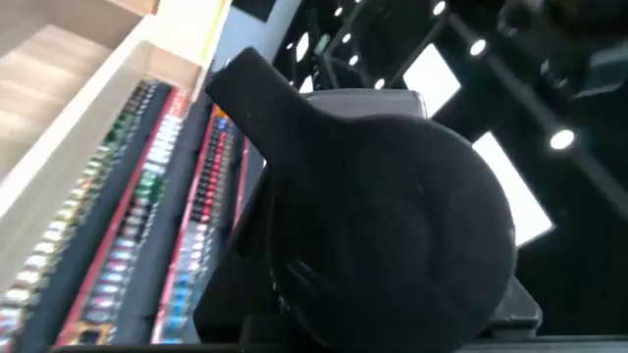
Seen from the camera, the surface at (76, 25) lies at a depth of 86.1 centimeters.
